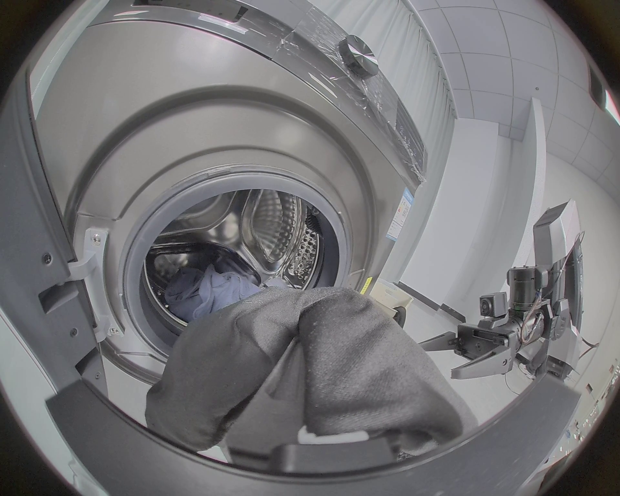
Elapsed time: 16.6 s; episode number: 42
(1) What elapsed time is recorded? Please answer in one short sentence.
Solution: The recorded elapsed time is 16.6 s.
(2) I'd like the distance from the camera to pixel (411, 275). [mm]
Solution: Roughly 2116 mm
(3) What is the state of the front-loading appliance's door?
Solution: Wide open
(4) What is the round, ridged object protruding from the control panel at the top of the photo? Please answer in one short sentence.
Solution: It is a control knob.
(5) What depth would a depth sensor at the camera report for pixel (366, 277) in mm?
Solution: Roughly 342 mm
(6) Can you see whether pixel (446, 182) or the drum at (271, 225) is farther from the camera?
Solution: Pixel (446, 182)
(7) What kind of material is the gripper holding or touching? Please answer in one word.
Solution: Fabric
